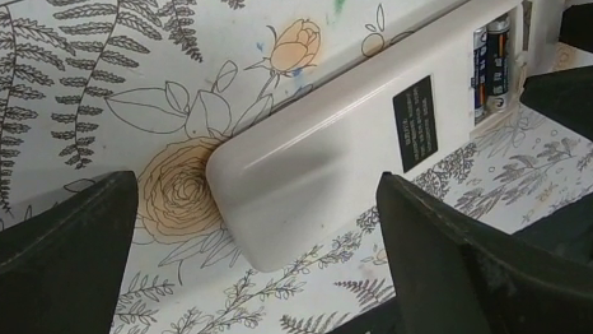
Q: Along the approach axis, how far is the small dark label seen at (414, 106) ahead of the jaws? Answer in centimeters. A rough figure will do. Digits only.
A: 3
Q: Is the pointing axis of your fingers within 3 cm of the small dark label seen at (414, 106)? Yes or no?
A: No.
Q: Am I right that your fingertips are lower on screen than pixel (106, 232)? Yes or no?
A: No.
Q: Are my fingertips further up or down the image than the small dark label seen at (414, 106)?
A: Down.
